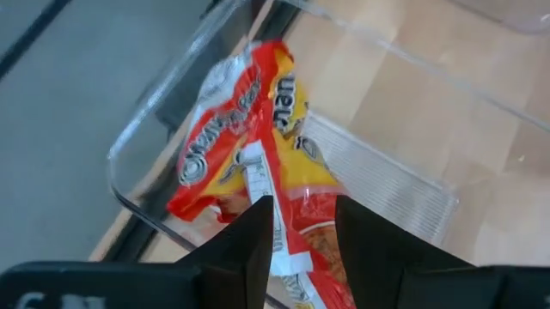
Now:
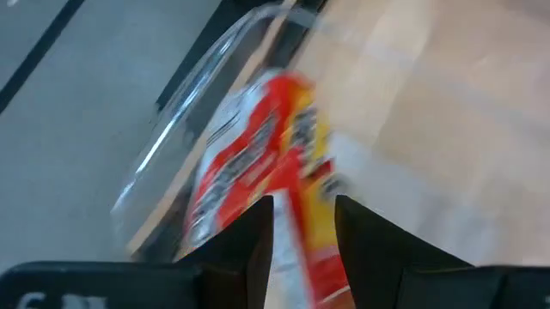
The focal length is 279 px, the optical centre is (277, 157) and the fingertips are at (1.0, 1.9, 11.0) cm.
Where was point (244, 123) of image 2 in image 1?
[232, 87]
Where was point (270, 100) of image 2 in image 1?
[256, 67]
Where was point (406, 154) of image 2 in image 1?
[378, 133]
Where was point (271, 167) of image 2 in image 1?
[254, 124]
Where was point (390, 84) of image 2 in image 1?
[366, 69]
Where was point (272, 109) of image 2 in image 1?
[257, 75]
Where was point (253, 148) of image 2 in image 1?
[239, 109]
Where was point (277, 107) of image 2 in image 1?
[262, 72]
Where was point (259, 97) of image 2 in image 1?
[246, 63]
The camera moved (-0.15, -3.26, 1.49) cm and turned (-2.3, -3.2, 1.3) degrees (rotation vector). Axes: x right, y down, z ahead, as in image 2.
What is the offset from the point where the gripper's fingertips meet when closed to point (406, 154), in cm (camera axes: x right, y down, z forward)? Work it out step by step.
Match in image 1: (378, 133)
Lens distortion: small
Without the rotation = (378, 133) rotated by (2.3, 3.2, -1.3) degrees = (396, 118)
Disparity in y = 118 - 154 = -36 px
Pixels from centre = 118 - 157 = -39 px
Depth = (focal length * move down - pixels from centre * move ahead) / disparity = (279 * (-3.26) - (-39) * 1.49) / (-36) = (-909.54 - (-58.11)) / (-36) = -851.43 / (-36) = 23.7 cm
Right of the camera = (x - centre x) * depth / focal length = (406 - 277) * 23.7 / 279 = 11.0 cm
Down from the camera = (y - centre y) * depth / focal length = (154 - 157) * 23.7 / 279 = -0.3 cm
Offset = (right, down, depth) - fingertips = (11.0, -0.3, 23.7) - (1.0, 1.9, 11.0) = (10.0, -2.2, 12.7) cm
Would the fingertips close on that exact spot? no
